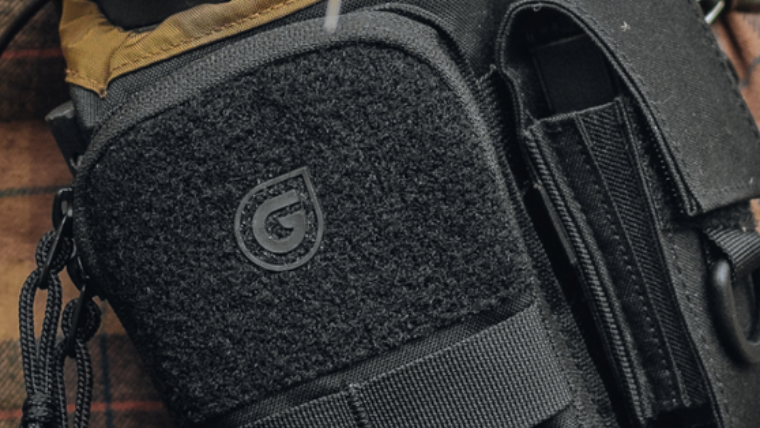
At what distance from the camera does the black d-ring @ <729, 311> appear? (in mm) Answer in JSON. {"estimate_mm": 536}
